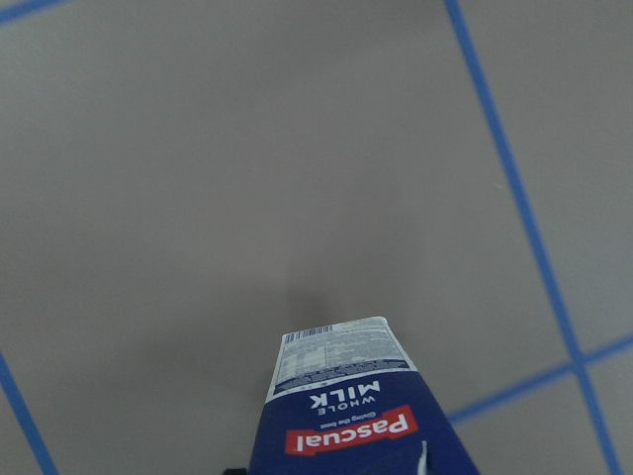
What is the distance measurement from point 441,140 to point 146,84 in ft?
0.706

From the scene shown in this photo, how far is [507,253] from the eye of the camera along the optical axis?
1.138 ft

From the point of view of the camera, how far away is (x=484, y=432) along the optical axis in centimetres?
35.0

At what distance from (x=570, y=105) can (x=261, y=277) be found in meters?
0.264

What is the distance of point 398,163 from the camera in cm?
33.8

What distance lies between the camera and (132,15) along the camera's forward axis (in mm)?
321

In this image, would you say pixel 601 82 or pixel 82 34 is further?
pixel 601 82

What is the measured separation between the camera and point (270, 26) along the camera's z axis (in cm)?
32.8

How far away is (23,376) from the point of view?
0.324 meters

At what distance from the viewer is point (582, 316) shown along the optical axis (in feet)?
1.157

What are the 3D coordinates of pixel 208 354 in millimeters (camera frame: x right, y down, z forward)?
(-79, 83, 334)

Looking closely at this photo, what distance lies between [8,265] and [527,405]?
1.293ft

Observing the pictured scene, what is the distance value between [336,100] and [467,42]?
10.6cm

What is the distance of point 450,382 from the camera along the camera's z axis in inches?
13.69

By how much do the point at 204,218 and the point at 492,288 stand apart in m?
0.220

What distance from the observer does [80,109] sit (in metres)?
0.321

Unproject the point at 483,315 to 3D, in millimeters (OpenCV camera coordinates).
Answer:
(125, 57, 347)

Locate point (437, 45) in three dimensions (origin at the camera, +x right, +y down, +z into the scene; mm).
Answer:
(88, -143, 337)

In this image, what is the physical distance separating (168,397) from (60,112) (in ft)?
0.707

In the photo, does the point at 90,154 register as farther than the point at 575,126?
No
